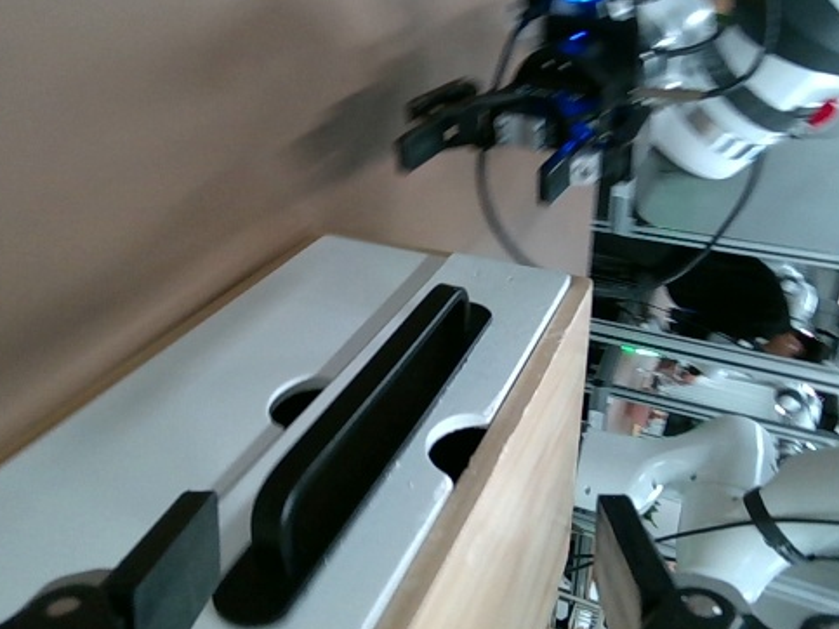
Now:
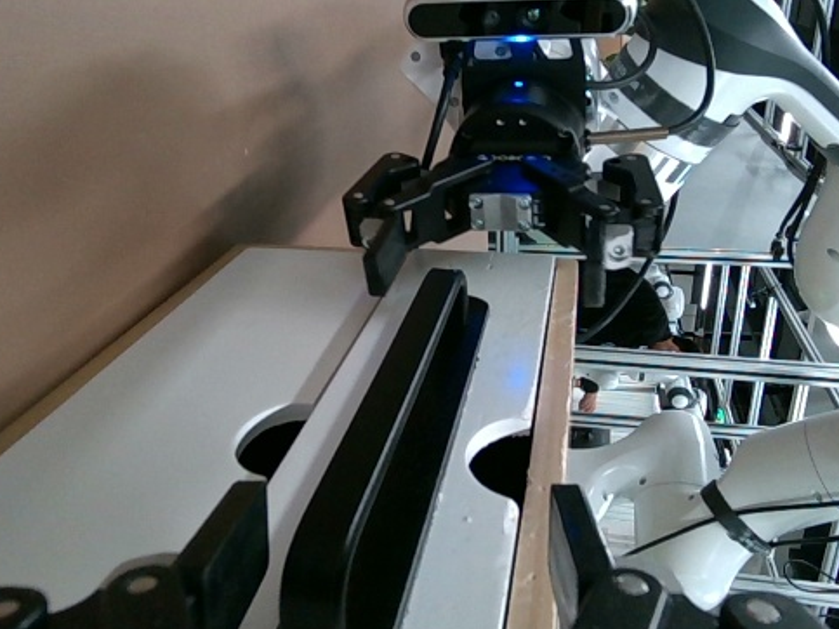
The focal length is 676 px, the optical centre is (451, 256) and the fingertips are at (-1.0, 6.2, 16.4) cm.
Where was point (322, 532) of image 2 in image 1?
[284, 481]
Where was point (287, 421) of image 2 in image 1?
[312, 389]
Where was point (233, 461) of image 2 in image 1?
[265, 416]
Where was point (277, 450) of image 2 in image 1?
[296, 412]
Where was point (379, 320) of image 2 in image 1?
[403, 315]
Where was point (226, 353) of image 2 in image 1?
[279, 329]
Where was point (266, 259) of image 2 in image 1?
[335, 248]
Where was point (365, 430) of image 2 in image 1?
[339, 409]
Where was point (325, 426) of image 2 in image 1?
[328, 400]
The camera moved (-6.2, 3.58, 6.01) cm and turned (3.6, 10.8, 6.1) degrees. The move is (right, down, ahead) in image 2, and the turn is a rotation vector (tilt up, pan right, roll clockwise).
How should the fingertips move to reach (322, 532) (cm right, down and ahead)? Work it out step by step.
Match in image 1: (284, 481)
Lens distortion: small
Without the rotation = (284, 481) rotated by (-3.6, -10.8, -6.1) degrees = (165, 571)
Disparity in x = 165 - 322 = -157 px
Pixels from centre = 165 - 451 = -286 px
Depth = (focal length * move right - pixels from centre * move ahead) / disparity = (676 * (-6.2) - (-286) * 6.01) / (-157) = (-4191.2 - (-1718.86)) / (-157) = -2472.34 / (-157) = 15.7 cm
Right of the camera = (x - centre x) * depth / focal length = (322 - 451) * 15.7 / 676 = -3.0 cm
Down from the camera = (y - centre y) * depth / focal length = (532 - 256) * 15.7 / 676 = 6.4 cm
Offset = (right, down, depth) - fingertips = (-3.0, 6.4, 15.7) - (-1.0, 6.2, 16.4) = (-2.0, 0.2, -0.7) cm
Between the fingers? maybe
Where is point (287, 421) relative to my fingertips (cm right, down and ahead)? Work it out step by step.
Match in image 1: (312, 389)
Lens distortion: small
Without the rotation = (312, 389) rotated by (-3.6, -10.8, -6.1) degrees = (188, 465)
Disparity in x = 188 - 287 = -99 px
Pixels from centre = 188 - 451 = -263 px
Depth = (focal length * move right - pixels from centre * move ahead) / disparity = (676 * (-6.2) - (-263) * 6.01) / (-99) = (-4191.2 - (-1580.63)) / (-99) = -2610.57 / (-99) = 26.4 cm
Right of the camera = (x - centre x) * depth / focal length = (287 - 451) * 26.4 / 676 = -6.4 cm
Down from the camera = (y - centre y) * depth / focal length = (421 - 256) * 26.4 / 676 = 6.4 cm
Offset = (right, down, depth) - fingertips = (-6.4, 6.4, 26.4) - (-1.0, 6.2, 16.4) = (-5.4, 0.2, 10.0) cm
Between the fingers? no
